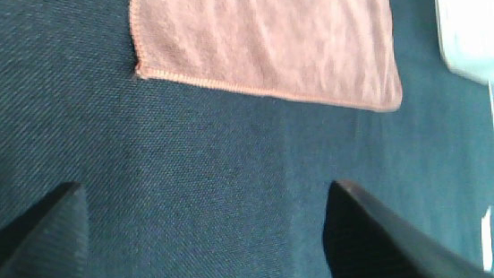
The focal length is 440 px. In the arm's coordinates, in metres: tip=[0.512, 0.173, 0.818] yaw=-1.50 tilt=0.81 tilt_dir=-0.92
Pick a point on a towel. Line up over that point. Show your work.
Towel: pixel (260, 0)
Going straight down, the gripper lands at: (51, 175)
Error right in the image ≈ 0.156 m
Error up in the image ≈ 0.110 m
Image right, in the arm's axes = (cos(yaw), sin(yaw)) = (cos(-1.50), sin(-1.50)) = (0.071, -0.997)
Image up, in the arm's axes = (-sin(yaw), cos(yaw)) = (0.997, 0.071)
Move = error right × image right + error up × image up = 0.156 × (0.071, -0.997) + 0.110 × (0.997, 0.071) = (0.121, -0.148) m
New position = tip + move = (0.512, 0.173) + (0.121, -0.148) = (0.633, 0.025) m
Distance to move = √(0.121² + (-0.148)²) = 0.191 m
Already lined up (within 0.02 m)? 0.191 ≥ 0.02, so no
